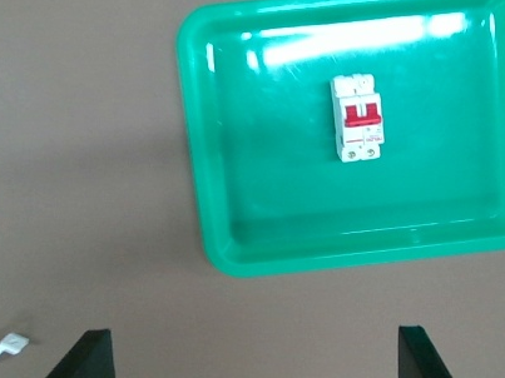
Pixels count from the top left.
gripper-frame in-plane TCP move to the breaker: 0.08 metres right, 0.07 metres up.
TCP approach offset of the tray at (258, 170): 0.33 metres.
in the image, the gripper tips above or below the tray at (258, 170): Below.
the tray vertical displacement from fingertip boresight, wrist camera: 0.01 metres up.
